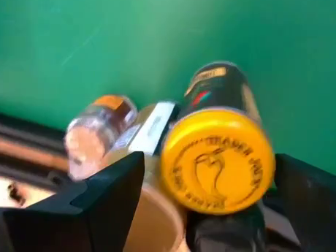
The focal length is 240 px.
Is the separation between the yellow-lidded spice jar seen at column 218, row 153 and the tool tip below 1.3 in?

Yes

